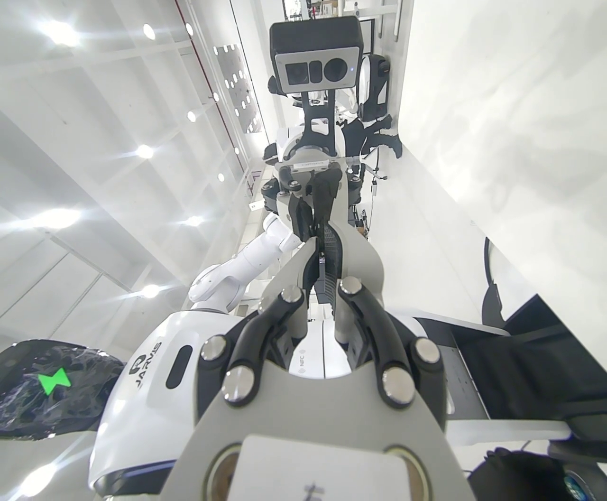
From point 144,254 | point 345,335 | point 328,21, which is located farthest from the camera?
point 144,254

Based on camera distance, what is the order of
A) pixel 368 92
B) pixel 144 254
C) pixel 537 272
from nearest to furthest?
pixel 537 272 → pixel 368 92 → pixel 144 254

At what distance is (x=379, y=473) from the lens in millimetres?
43

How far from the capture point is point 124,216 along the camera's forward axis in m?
4.076

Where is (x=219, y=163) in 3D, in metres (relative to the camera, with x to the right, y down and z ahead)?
(-3.043, -2.106, 6.263)

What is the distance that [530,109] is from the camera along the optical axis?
0.733ft

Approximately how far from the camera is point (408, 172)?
7.398 ft

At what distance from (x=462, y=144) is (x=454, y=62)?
0.424ft

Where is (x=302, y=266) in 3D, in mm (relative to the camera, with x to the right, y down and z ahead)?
(-9, 16, 103)

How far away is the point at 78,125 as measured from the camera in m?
3.544

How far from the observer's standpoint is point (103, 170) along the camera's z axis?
3.848 meters

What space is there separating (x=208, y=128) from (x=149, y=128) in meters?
1.657

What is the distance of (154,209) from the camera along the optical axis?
15.060 ft

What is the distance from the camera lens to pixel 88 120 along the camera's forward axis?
368.4 cm

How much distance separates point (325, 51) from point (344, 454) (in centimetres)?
20.9

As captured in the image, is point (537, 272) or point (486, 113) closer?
point (537, 272)

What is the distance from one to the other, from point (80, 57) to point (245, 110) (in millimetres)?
3519

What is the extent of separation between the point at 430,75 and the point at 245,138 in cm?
767.8

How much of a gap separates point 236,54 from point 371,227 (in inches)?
232.26

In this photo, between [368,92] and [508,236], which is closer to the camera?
[508,236]

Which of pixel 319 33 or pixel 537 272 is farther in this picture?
pixel 537 272

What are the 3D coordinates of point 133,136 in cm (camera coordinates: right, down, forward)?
(-381.3, -197.8, 430.1)

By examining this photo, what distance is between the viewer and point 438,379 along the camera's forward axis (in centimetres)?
6.3
